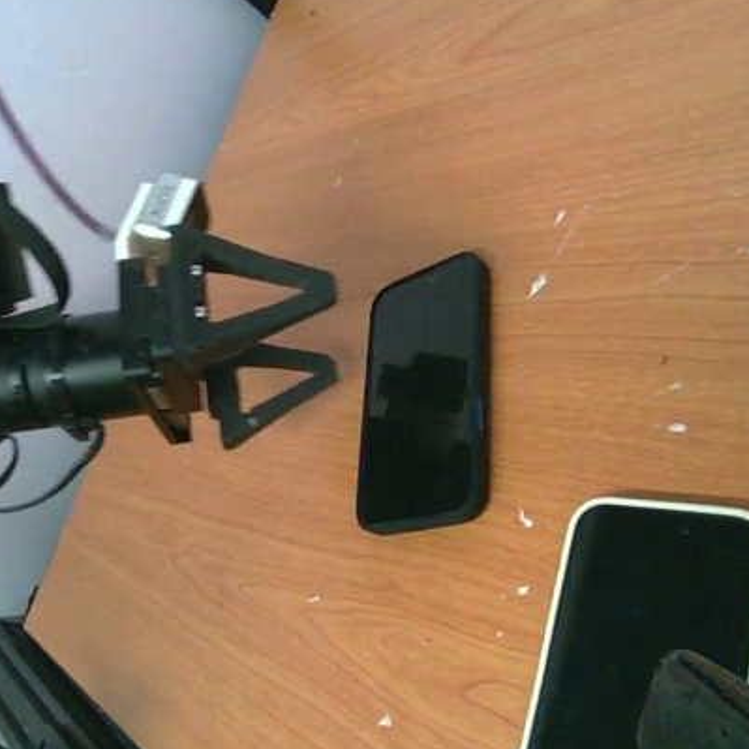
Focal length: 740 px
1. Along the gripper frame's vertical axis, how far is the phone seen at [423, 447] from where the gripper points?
11.1 cm down
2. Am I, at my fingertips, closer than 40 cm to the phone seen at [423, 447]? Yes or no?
yes
